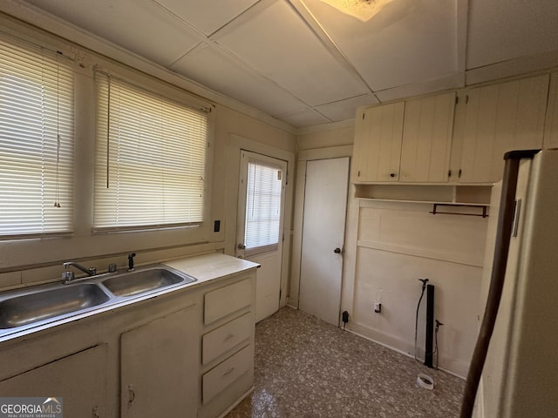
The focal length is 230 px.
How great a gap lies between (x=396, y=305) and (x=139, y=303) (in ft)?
7.85

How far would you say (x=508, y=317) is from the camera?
602 mm

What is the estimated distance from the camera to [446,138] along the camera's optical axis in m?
1.98

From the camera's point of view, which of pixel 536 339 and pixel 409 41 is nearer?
pixel 536 339

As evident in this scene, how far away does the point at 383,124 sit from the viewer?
7.50 ft

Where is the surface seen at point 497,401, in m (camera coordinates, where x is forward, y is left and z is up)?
(0.61, -0.58, -0.51)

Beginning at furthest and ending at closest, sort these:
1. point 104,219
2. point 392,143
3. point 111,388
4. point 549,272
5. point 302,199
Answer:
1. point 302,199
2. point 392,143
3. point 104,219
4. point 111,388
5. point 549,272

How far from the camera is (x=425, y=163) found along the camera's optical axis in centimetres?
207

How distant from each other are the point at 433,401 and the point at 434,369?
1.38 ft

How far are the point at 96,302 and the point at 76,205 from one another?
0.63m

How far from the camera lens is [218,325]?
1617 mm

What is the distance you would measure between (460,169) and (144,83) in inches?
103

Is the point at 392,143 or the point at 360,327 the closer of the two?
the point at 392,143

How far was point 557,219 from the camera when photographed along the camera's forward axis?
1.81 feet

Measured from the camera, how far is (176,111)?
1946mm

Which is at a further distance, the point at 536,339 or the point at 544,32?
the point at 544,32

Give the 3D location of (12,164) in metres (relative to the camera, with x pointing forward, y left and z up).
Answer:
(1.26, 1.46, 0.25)

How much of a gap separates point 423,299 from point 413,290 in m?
0.11

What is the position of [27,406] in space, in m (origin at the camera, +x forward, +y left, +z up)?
(0.95, 1.04, -0.81)

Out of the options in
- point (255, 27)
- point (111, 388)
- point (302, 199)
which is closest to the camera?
point (111, 388)

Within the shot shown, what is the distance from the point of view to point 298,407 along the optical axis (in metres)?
1.72

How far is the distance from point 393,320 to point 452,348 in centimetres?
52

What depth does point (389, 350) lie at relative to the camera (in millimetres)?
2451
